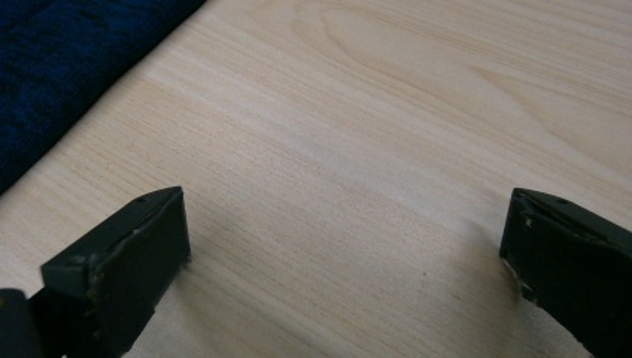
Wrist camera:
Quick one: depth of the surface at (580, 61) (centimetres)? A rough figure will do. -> About 14 cm.
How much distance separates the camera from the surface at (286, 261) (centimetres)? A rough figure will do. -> About 10 cm.
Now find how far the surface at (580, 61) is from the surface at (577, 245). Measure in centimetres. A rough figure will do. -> About 12 cm.
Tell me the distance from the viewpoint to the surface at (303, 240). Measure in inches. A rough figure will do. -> About 4 in.
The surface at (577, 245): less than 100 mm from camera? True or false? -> True.
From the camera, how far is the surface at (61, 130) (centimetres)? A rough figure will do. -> About 12 cm.
